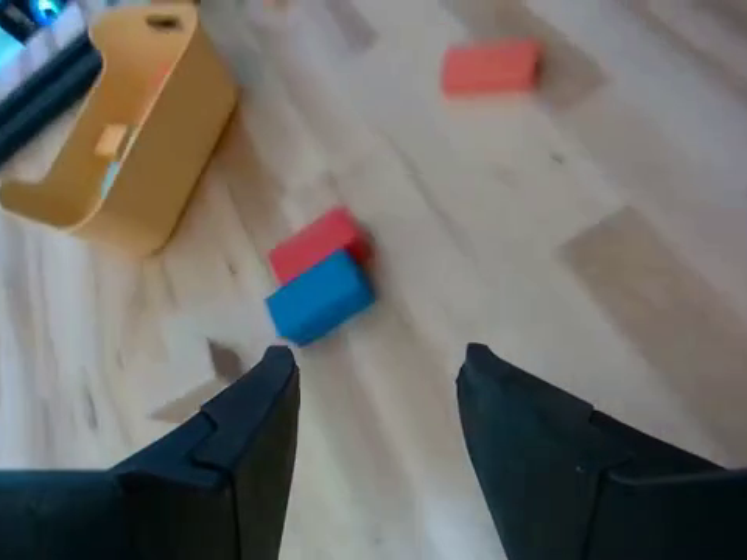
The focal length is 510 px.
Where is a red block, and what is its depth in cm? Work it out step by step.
Location: (333, 234)
Edges: (274, 273), (360, 229)
Span in the image = √((360 − 274)² + (273 − 229)²) = 97 px
True span ≈ 6.2 cm
Depth = focal length × true span / span in the image = 510 × 6.2 / 97 = 32.6 cm
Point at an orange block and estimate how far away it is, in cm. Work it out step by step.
Location: (486, 67)
Edges: (442, 70), (536, 63)
Span in the image = √((536 − 442)² + (70 − 63)²) = 94 px
True span ≈ 5.9 cm
Depth = focal length × true span / span in the image = 510 × 5.9 / 94 = 32.0 cm
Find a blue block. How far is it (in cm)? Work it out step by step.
Location: (327, 294)
Edges: (277, 327), (361, 271)
Span in the image = √((361 − 277)² + (327 − 271)²) = 101 px
True span ≈ 6.2 cm
Depth = focal length × true span / span in the image = 510 × 6.2 / 101 = 31.3 cm
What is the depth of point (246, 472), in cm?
6.3
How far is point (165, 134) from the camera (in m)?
0.37
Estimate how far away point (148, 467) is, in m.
0.06
